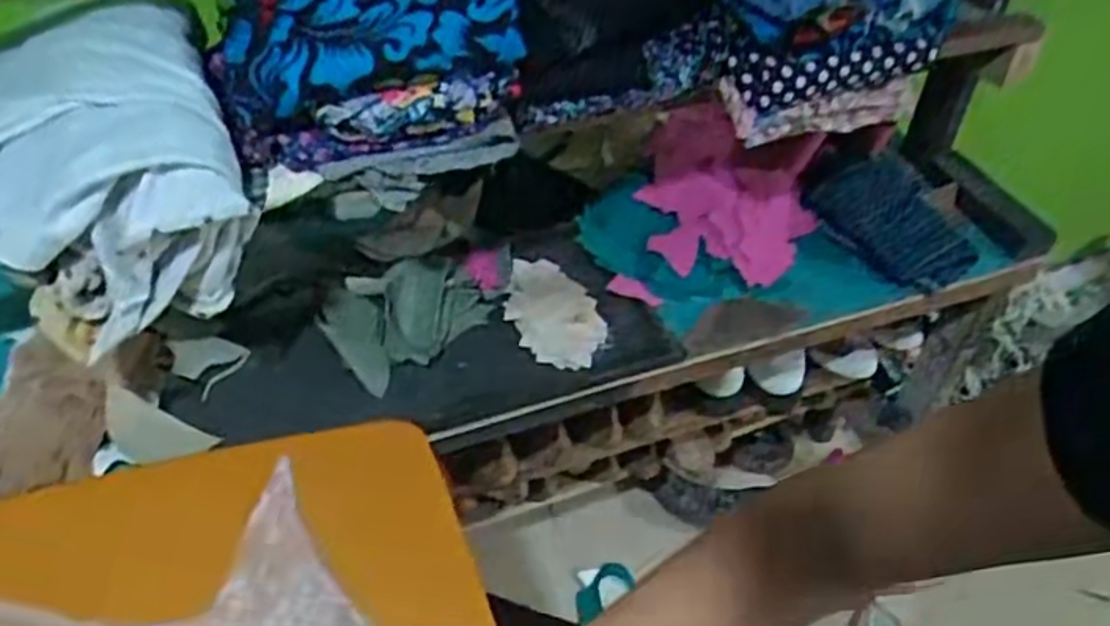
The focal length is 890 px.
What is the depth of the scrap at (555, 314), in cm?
96.8
